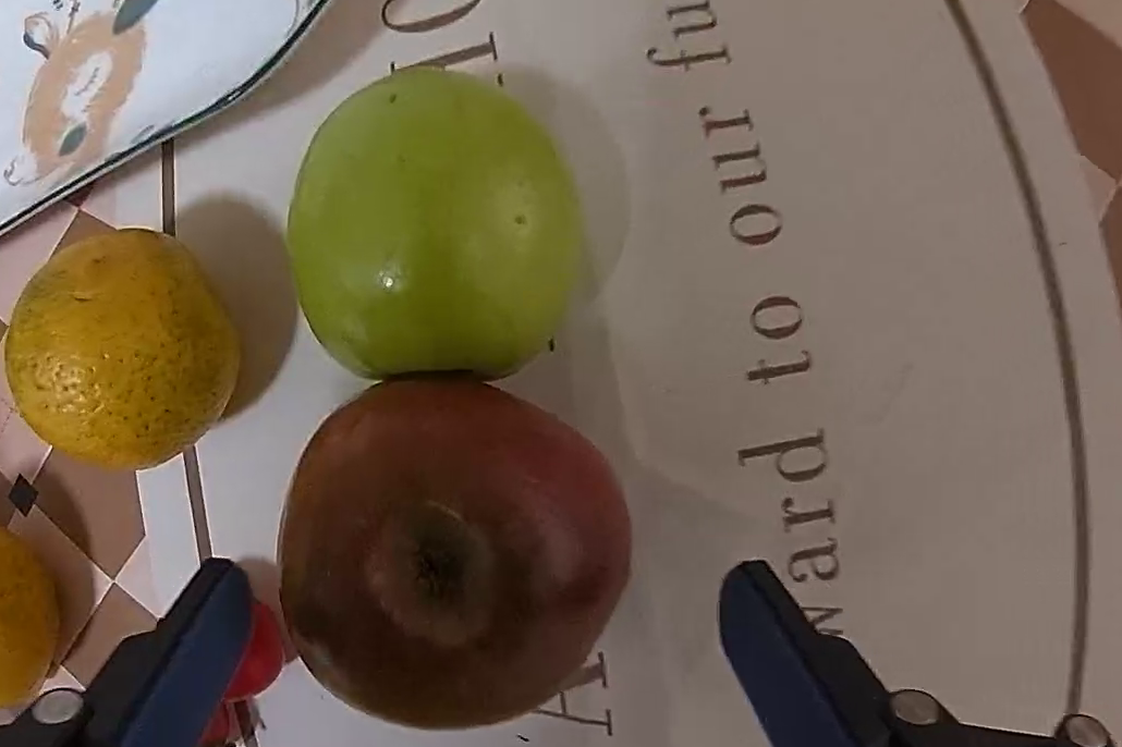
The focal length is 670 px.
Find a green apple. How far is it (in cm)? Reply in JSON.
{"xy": [431, 223], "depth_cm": 10.5}
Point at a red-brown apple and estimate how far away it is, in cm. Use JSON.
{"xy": [454, 611], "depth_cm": 9.2}
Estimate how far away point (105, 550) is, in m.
0.180
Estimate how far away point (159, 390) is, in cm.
12.9
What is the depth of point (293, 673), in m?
0.162
